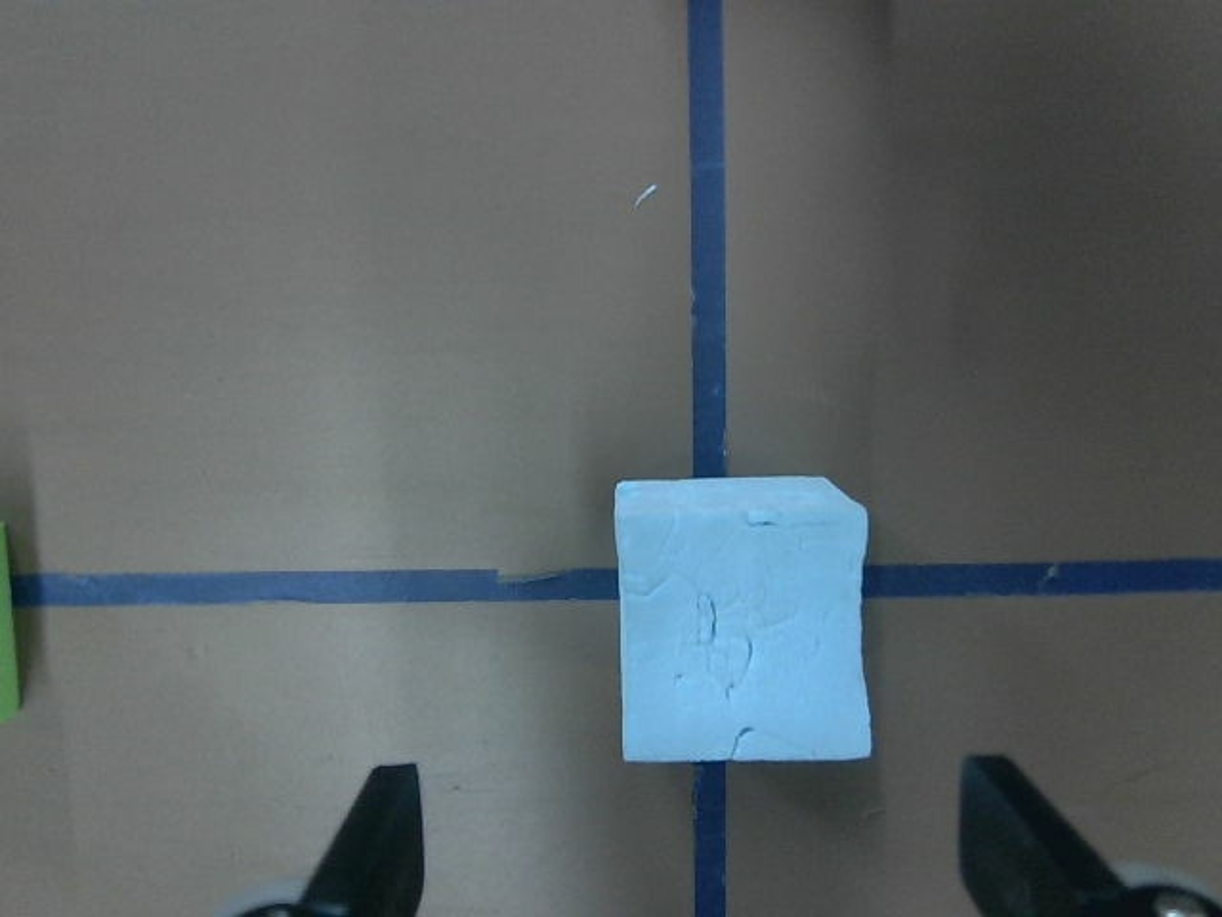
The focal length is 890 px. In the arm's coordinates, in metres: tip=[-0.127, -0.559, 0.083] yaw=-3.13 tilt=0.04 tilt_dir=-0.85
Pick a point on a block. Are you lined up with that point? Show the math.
Block: at (739, 568)
Where the gripper would land: (675, 688)
Error right in the image ≈ 0.015 m
Error up in the image ≈ 0.029 m
Image right, in the arm's axes = (cos(yaw), sin(yaw)) = (cos(-3.13), sin(-3.13)) = (-1.000, -0.012)
Image up, in the arm's axes = (-sin(yaw), cos(yaw)) = (0.012, -1.000)
Move = error right · image right + error up · image up = 0.015 · (-1.000, -0.012) + 0.029 · (0.012, -1.000) = (-0.015, -0.029) m
Target = tip + move = (-0.127, -0.559) + (-0.015, -0.029) = (-0.142, -0.588) m
Length of the move = √((-0.015)² + (-0.029)²) = 0.033 m
Lined up (within 0.02 m)? 0.033 ≥ 0.02, so no
